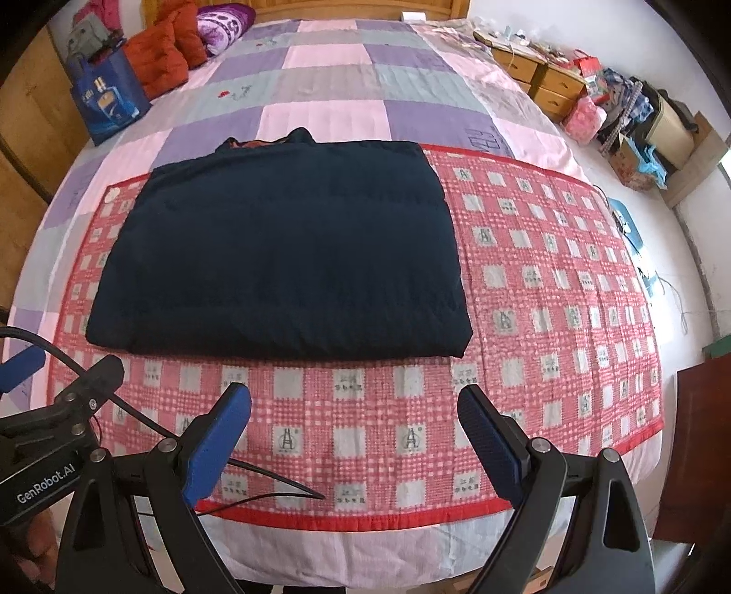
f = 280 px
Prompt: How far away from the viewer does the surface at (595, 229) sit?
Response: It's about 47.9 cm away.

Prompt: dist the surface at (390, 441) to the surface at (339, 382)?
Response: About 10.2 cm apart.

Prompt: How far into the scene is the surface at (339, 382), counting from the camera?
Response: That's 35.4 cm.

